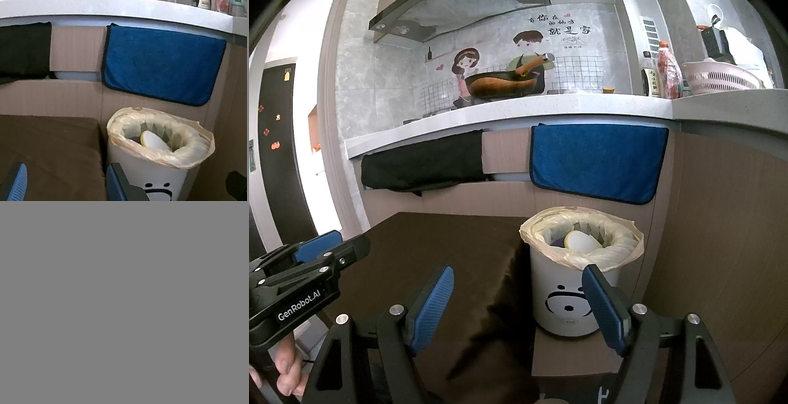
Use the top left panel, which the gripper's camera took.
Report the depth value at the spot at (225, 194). 23.6 inches.
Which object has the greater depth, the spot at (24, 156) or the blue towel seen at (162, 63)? The blue towel seen at (162, 63).
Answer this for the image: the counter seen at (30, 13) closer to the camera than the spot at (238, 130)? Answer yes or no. Yes.
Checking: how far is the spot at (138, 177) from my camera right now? 18.1 inches.
